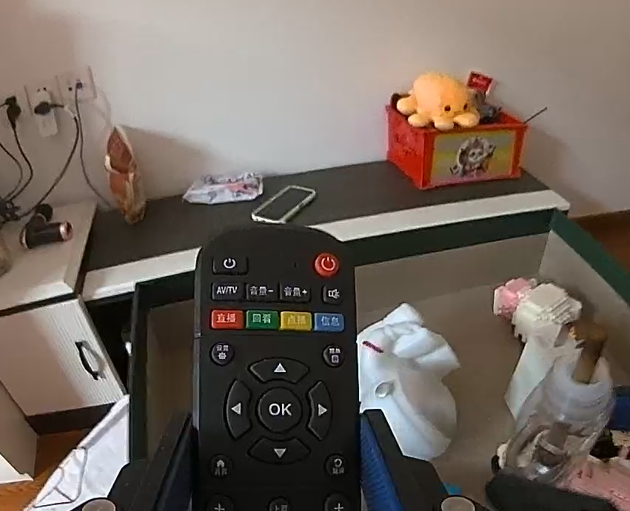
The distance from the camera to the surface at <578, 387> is 0.136 meters.
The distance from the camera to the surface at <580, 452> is 0.136 meters.
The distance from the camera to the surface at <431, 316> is 0.278 meters.
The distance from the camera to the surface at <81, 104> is 0.951 meters.
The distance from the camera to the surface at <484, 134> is 1.066 meters.
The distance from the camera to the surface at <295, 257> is 0.120 meters.
